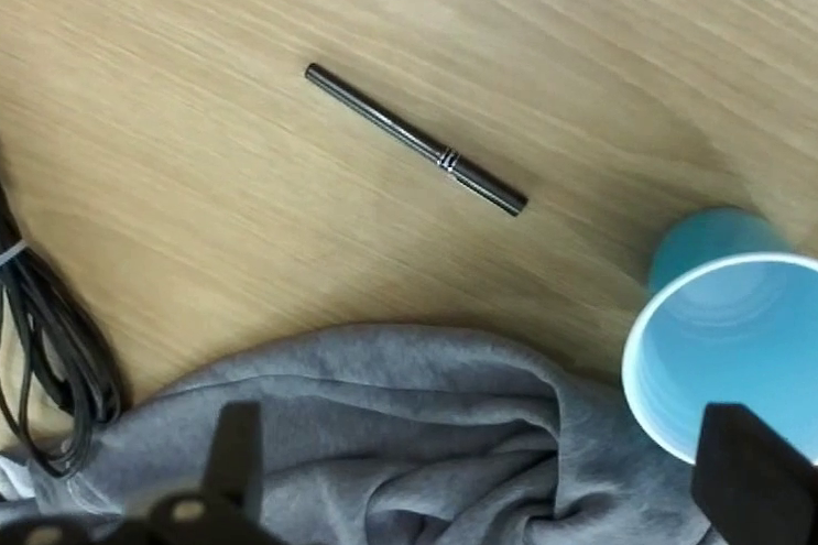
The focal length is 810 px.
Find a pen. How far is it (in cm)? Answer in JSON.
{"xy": [417, 139], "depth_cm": 42.5}
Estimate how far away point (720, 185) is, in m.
0.399
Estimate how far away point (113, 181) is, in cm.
49.6
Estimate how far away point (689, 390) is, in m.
0.366
